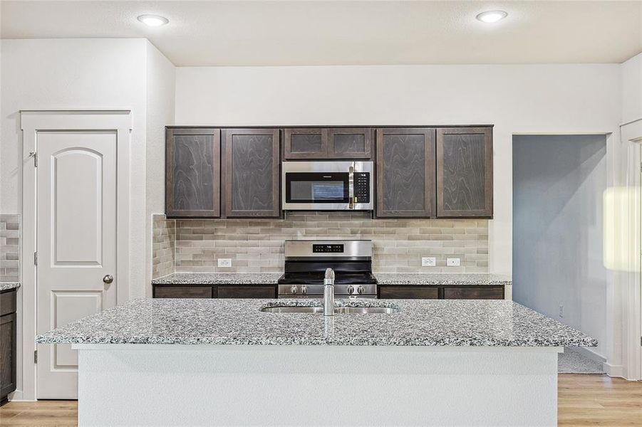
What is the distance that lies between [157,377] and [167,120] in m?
2.70

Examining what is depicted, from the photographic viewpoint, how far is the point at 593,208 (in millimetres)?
4824

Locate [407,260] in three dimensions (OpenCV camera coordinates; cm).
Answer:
(77, 42, 450)

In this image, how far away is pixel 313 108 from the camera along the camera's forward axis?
450 cm

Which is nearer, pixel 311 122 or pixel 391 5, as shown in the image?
pixel 391 5

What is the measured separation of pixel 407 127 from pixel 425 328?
7.97 feet

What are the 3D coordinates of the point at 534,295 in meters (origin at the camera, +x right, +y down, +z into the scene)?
(2.56, 0.99, 6.07)

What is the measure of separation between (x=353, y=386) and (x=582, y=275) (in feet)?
12.8

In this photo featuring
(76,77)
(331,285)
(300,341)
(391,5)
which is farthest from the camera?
(76,77)

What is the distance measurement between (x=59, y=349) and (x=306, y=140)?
8.04 ft

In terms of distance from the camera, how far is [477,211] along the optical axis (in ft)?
13.5

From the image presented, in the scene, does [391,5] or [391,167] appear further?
[391,167]

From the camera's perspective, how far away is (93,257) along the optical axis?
12.4 ft

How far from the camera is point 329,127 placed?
418 cm

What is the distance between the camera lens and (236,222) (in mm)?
4531

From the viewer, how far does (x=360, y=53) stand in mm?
4125

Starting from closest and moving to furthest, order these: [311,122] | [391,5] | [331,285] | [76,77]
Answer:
[331,285] → [391,5] → [76,77] → [311,122]

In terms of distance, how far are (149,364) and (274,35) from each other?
2555 millimetres

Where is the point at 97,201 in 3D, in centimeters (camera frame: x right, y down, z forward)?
(-166, -9, 378)

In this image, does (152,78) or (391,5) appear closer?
(391,5)

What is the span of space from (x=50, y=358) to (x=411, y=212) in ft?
9.73

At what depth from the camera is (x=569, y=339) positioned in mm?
1925

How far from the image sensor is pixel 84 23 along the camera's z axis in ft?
11.4
